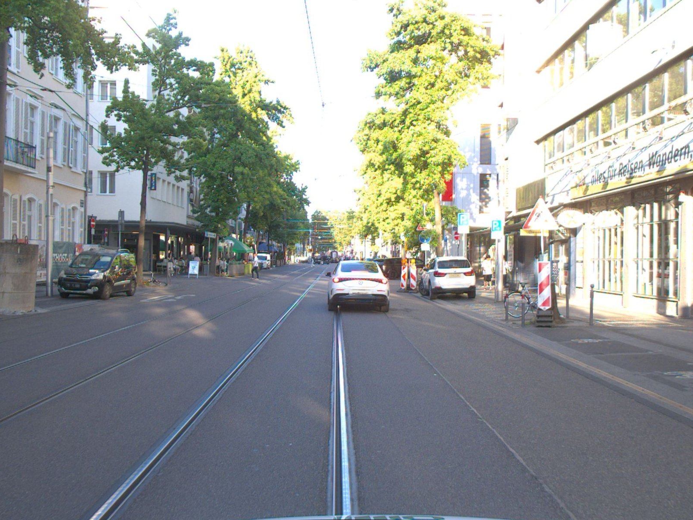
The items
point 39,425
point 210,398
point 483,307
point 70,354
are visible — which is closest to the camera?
point 39,425

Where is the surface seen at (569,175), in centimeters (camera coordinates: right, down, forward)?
(861, -312, 2691)

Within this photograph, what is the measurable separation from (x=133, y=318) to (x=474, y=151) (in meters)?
37.5

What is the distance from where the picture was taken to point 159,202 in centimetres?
5446

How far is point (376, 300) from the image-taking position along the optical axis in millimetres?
19866

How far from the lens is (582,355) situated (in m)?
11.9

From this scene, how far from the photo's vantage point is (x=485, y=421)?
6.63 m

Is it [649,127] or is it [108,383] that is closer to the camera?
[108,383]

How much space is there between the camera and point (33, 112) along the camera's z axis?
32578 mm

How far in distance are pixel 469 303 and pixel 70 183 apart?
22.2 m

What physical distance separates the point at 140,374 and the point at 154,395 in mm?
1575

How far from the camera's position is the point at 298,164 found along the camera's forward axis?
2835 inches

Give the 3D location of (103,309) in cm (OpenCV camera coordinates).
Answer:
(-724, 139, 2089)

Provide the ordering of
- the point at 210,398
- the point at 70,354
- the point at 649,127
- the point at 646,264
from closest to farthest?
1. the point at 210,398
2. the point at 70,354
3. the point at 649,127
4. the point at 646,264

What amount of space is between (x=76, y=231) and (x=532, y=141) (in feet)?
79.4

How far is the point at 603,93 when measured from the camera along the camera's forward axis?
2358 centimetres

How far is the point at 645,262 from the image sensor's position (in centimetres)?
2221

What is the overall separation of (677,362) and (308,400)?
6.43 metres

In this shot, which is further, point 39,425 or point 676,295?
point 676,295

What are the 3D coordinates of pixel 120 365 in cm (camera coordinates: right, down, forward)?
(-321, 143, 999)

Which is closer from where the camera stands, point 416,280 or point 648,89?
point 648,89

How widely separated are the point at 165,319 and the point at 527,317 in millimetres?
9423

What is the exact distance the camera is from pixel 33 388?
326 inches
